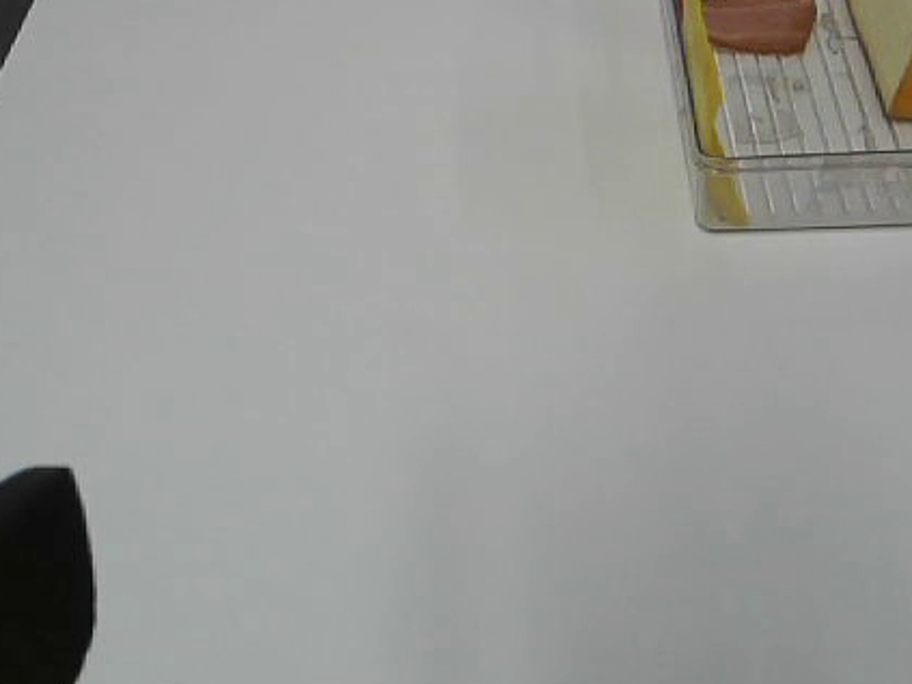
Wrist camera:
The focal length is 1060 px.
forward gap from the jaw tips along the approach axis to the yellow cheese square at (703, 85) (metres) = 0.365
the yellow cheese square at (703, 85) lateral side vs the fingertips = right
